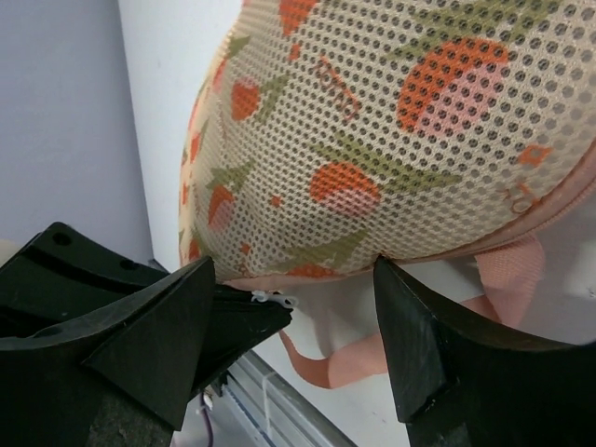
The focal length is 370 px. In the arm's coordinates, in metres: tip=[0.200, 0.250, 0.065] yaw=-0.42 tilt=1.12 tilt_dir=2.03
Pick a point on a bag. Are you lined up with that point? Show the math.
Bag: pixel (406, 130)
Where the gripper would land if lowered straight down: (297, 265)
Offset right in the image ≈ 0.044 m
Offset up in the image ≈ 0.054 m
Image right, in the arm's axes = (cos(yaw), sin(yaw)) = (cos(-0.42), sin(-0.42)) = (0.913, -0.408)
Image up, in the arm's axes = (-sin(yaw), cos(yaw)) = (0.408, 0.913)
Move = offset right · image right + offset up · image up = 0.044 · (0.913, -0.408) + 0.054 · (0.408, 0.913) = (0.062, 0.031) m
New position = tip + move = (0.200, 0.250) + (0.062, 0.031) = (0.262, 0.281) m
Distance to move = √(0.062² + 0.031²) = 0.069 m
Lined up (within 0.02 m)? 0.069 ≥ 0.02, so no
